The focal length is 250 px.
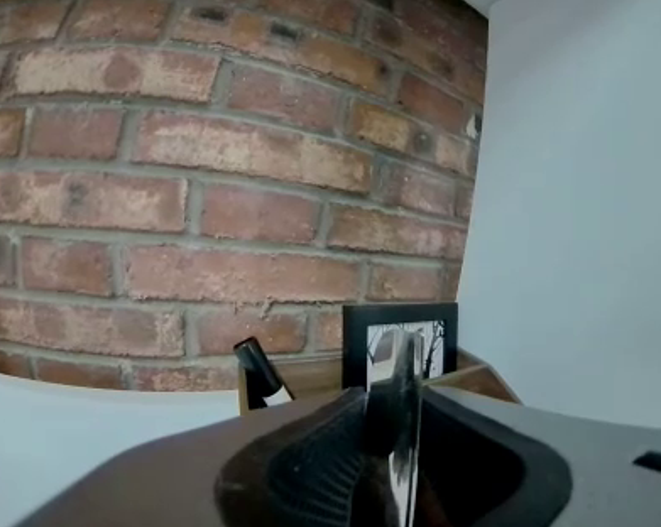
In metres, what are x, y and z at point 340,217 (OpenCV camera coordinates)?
(0.010, -0.049, 0.266)

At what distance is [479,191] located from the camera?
0.687 feet

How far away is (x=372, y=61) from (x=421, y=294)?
0.293 meters

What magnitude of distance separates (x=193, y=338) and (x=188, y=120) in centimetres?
20.0

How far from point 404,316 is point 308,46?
0.282 meters

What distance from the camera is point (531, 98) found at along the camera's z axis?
15.3 centimetres

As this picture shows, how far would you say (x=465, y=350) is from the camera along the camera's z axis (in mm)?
211

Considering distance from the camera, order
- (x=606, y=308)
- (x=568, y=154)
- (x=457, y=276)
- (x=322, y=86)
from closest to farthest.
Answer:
(x=606, y=308), (x=568, y=154), (x=322, y=86), (x=457, y=276)

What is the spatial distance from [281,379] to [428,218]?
0.815 ft

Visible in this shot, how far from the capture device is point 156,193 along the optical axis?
0.209 meters

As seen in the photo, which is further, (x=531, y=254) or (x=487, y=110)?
(x=487, y=110)

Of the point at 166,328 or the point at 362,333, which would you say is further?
the point at 166,328

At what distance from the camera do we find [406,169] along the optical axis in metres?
0.281

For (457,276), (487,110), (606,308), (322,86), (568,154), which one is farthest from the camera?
(457,276)

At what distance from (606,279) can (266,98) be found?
311mm

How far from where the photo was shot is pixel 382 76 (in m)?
0.249

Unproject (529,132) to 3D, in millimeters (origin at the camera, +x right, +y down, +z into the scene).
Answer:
(160, -112, 157)

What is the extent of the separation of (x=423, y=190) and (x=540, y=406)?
0.260 meters

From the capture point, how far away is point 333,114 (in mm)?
243

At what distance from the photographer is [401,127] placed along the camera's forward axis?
26.8 cm

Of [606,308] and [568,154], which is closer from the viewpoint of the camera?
[606,308]

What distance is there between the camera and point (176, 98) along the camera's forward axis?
198 millimetres

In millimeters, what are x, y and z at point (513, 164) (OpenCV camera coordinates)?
(152, -87, 174)
